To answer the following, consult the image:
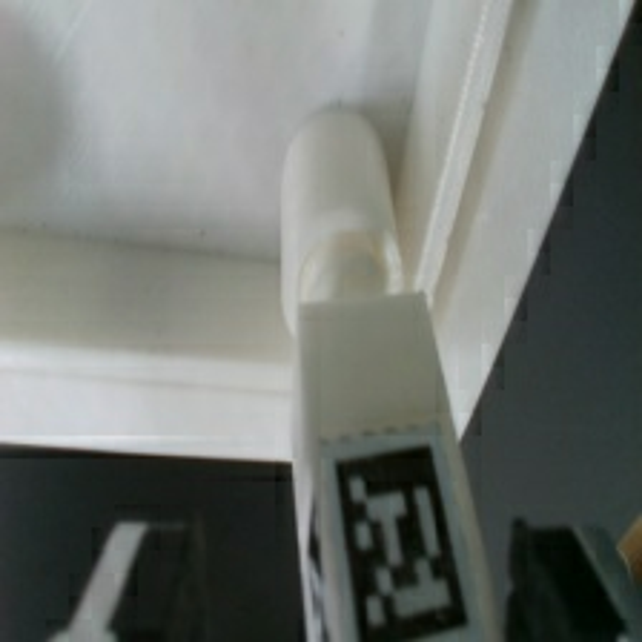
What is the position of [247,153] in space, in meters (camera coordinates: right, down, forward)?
(-0.023, -0.027, 0.135)

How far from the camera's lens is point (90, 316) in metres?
0.131

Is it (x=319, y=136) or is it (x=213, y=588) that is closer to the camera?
(x=319, y=136)

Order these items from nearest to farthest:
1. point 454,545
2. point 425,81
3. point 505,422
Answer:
point 454,545, point 425,81, point 505,422

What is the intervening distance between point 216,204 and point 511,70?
87 millimetres

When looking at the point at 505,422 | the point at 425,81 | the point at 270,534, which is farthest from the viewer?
the point at 270,534

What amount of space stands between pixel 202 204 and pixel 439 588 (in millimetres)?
96

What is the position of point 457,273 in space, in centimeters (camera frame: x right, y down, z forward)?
(3.5, -0.6, 12.2)

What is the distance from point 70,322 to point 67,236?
21mm

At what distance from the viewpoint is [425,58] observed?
12.5cm

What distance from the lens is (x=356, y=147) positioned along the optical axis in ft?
0.405

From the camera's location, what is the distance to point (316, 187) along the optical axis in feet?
0.390

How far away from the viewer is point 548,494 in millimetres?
236

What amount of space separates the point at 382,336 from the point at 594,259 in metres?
0.108

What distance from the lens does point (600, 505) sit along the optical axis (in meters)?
0.247

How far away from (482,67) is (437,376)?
39 mm

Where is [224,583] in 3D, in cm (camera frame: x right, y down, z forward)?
(-5.6, 8.3, 25.1)

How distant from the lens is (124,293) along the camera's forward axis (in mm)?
137

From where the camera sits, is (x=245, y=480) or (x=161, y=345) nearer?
(x=161, y=345)

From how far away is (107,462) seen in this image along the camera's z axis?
0.198 metres

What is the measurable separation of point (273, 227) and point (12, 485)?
0.144 m

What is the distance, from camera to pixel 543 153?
0.107 m

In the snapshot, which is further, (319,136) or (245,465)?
(245,465)
